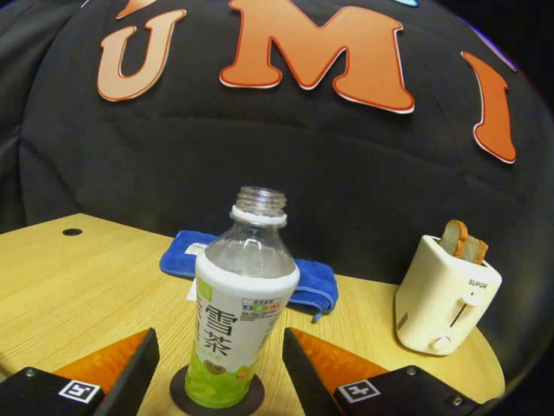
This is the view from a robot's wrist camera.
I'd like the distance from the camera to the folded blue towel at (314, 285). 31.4cm
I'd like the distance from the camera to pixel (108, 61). 39.2cm
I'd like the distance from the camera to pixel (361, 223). 40.4cm
